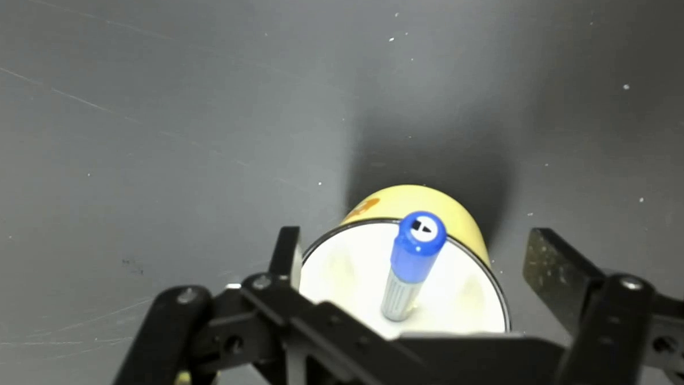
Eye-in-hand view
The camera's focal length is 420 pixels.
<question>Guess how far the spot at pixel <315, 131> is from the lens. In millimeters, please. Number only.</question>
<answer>258</answer>
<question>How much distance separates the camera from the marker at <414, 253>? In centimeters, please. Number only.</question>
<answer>14.7</answer>
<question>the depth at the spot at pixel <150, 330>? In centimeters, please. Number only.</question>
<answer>9.4</answer>
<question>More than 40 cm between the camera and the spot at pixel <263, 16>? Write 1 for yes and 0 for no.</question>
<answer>0</answer>
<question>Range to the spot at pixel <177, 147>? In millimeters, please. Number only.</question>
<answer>285</answer>
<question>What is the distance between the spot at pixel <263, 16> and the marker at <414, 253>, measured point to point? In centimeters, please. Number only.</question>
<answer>17.6</answer>
